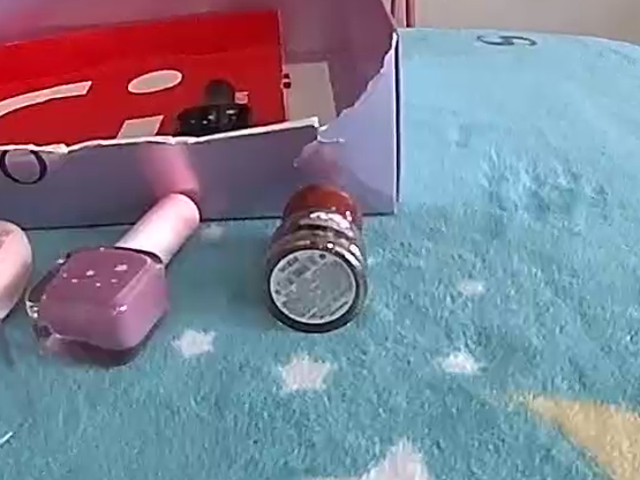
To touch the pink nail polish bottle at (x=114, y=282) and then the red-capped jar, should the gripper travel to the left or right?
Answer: Right.
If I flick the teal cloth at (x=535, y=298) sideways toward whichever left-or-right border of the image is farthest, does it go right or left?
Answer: Left.
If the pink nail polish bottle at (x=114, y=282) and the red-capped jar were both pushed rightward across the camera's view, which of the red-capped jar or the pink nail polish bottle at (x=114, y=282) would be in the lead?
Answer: The red-capped jar.
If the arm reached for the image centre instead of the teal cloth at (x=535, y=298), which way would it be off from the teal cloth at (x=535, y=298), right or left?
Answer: Left.
